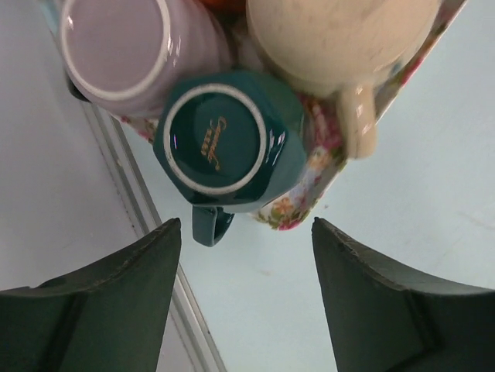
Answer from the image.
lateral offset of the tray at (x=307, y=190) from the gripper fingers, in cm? Right by 4.7cm.
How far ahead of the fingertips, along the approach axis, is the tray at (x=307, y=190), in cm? 6.7cm.
